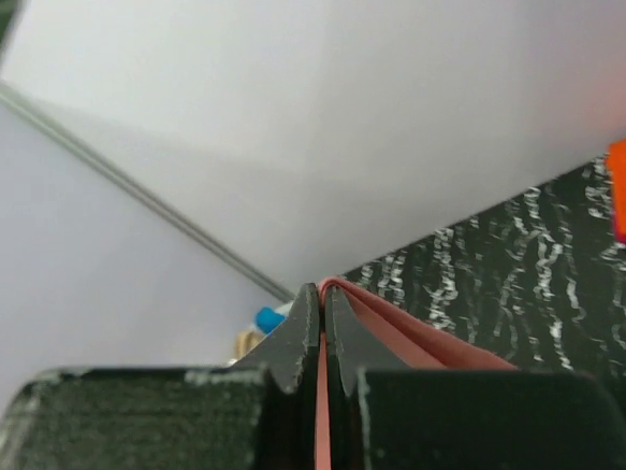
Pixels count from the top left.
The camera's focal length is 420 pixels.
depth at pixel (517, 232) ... 32.5 inches
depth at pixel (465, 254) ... 35.3 inches
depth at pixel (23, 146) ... 38.0 inches
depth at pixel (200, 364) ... 41.6 inches
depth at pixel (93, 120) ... 38.5 inches
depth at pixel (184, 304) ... 42.9 inches
